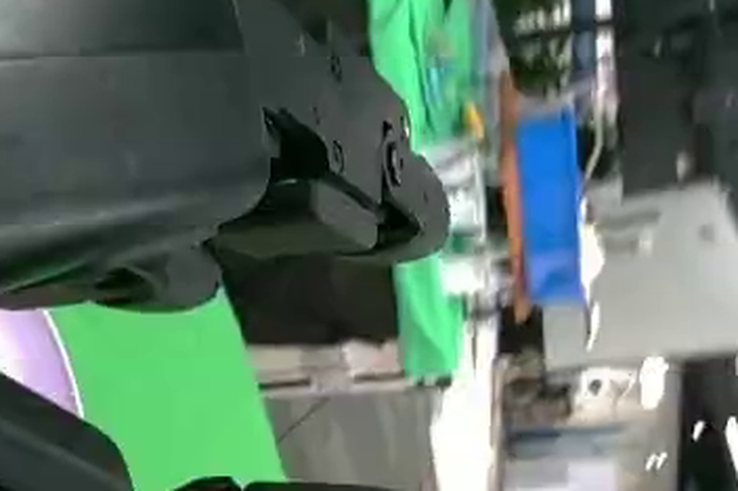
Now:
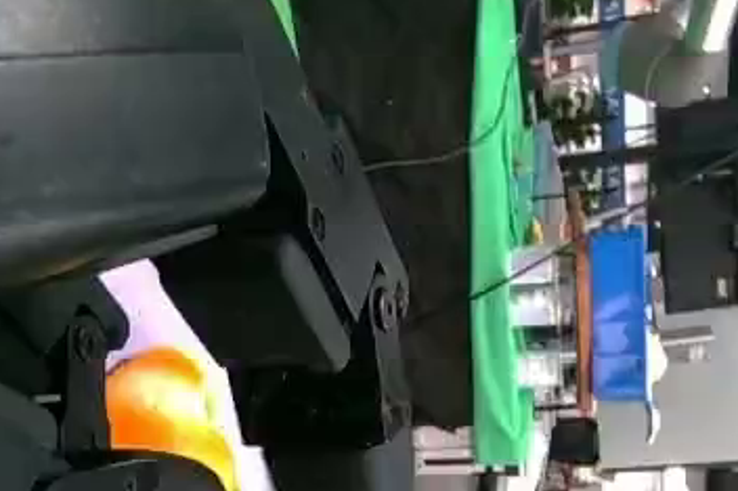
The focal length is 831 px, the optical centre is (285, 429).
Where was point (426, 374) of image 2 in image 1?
[346, 288]
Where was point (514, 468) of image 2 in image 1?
[447, 380]
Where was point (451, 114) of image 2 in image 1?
out of view
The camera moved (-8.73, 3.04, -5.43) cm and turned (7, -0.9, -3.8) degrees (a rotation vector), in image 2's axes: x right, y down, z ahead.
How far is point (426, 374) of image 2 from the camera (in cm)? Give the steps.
Match in image 1: (346, 288)
Lens distortion: small
With the camera's turn undone = (346, 288) rotated by (-7, 0.9, 3.8) degrees = (364, 395)
Shift in x = 364 − 426 = -62 px
Pixels from centre = 364 − 285 = 79 px
Depth = (focal length × move right − pixels from centre × move ahead) / shift = (831 × (-8.73) − 79 × (-5.43)) / (-62) = (-7254.63 − (-428.97)) / (-62) = -6825.66 / (-62) = 110.1 cm
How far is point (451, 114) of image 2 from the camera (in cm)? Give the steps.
Match in image 1: out of view, so can't triangulate
Estimated depth ≈ 93.2 cm
